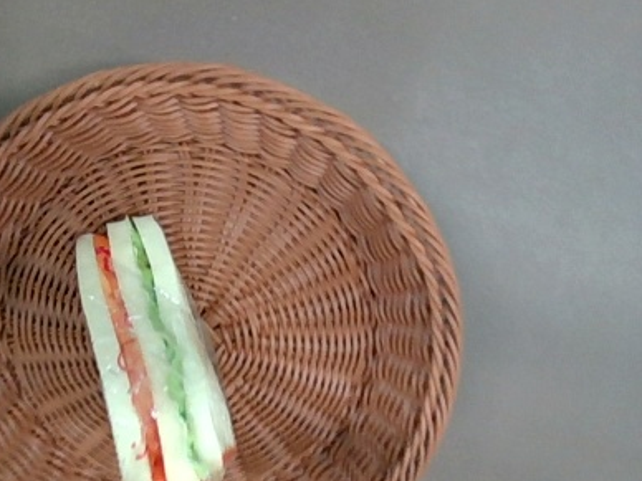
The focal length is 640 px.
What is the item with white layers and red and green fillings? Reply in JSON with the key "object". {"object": "sandwich"}
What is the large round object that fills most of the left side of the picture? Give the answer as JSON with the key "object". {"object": "woven basket"}
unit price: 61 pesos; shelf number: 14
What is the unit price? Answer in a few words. 61 pesos
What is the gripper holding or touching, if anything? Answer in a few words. Nothing; no gripper is visible.
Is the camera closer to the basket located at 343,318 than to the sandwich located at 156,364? No.
